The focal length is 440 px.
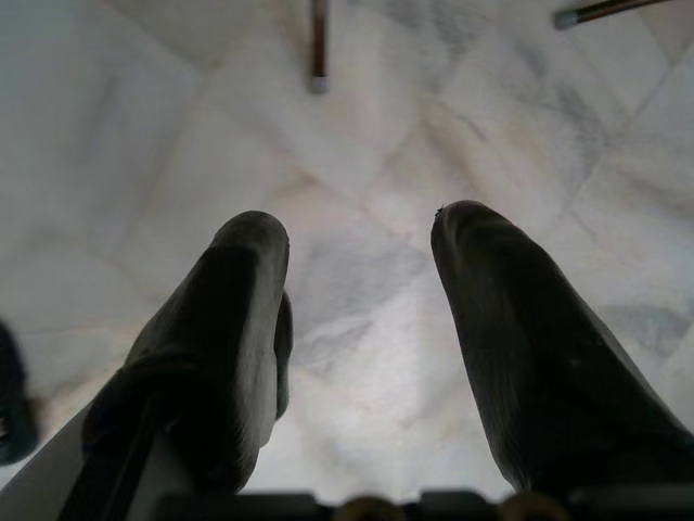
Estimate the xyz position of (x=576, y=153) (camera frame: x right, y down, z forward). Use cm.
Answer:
(37.8, -16.6, 70.8)

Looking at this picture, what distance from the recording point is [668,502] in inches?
2.30

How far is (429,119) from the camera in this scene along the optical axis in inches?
25.67

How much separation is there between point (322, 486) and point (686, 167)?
0.823 meters

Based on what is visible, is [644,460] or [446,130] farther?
[446,130]

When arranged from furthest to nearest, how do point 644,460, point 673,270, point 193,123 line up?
point 673,270 > point 193,123 > point 644,460

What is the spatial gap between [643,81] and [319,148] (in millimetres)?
583

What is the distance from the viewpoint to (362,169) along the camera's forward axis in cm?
63.6

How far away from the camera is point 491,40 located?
0.665m

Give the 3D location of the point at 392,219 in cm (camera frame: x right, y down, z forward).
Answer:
(6.9, -5.2, 64.8)

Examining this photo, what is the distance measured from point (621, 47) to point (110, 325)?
91.7 centimetres

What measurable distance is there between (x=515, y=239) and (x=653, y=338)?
2.911 ft

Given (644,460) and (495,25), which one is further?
(495,25)

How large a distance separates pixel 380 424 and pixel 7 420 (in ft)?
1.665

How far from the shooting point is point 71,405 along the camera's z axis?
58.3 cm

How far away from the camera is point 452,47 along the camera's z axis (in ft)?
2.145

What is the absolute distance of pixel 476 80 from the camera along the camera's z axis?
66.3cm

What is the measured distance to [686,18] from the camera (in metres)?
0.771

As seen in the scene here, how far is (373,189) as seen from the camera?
0.641 metres

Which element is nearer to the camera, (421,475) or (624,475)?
(624,475)

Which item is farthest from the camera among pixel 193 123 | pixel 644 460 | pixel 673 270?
pixel 673 270

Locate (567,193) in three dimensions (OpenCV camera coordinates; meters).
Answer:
(0.364, -0.100, 0.710)

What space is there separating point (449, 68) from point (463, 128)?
9.1 cm
